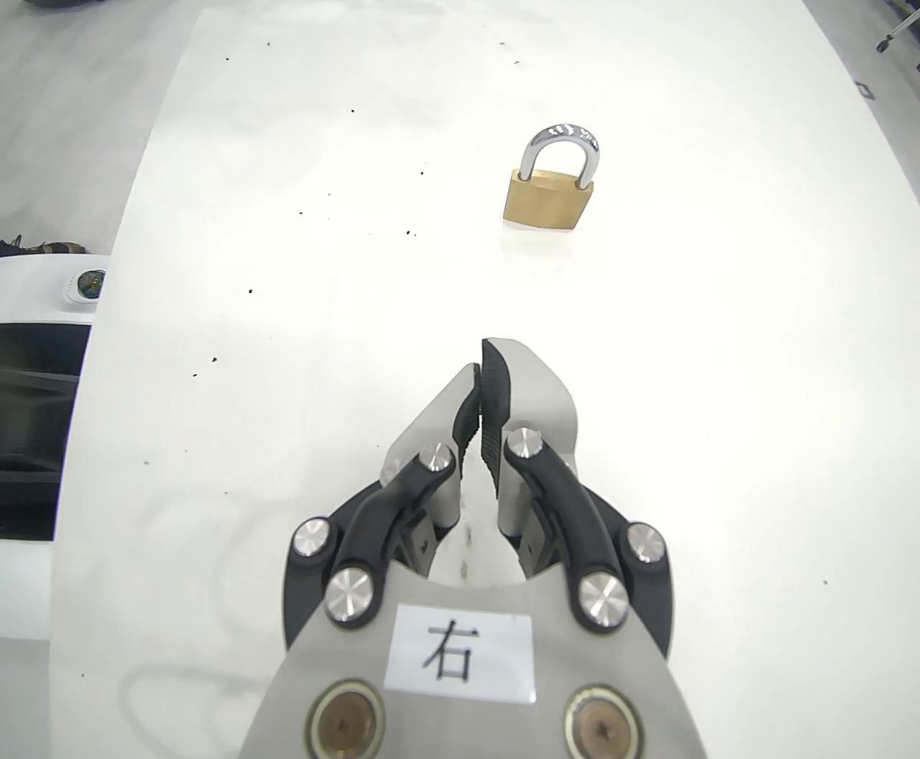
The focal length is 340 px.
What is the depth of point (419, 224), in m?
0.205
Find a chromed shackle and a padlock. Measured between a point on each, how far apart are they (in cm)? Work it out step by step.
Chromed shackle: at (563, 133), depth ≈ 15.6 cm
Padlock: at (541, 198), depth ≈ 19.2 cm
Difference in the image plane ≈ 1.4 cm
Depth difference = 19.2 - 15.6 = 3.6 cm
Total distance = sqrt(difference in the image plane^2 + depth difference^2) = sqrt(1.4^2 + 3.6^2) = 3.9 cm
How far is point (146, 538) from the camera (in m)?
0.150
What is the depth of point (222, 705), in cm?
13.0
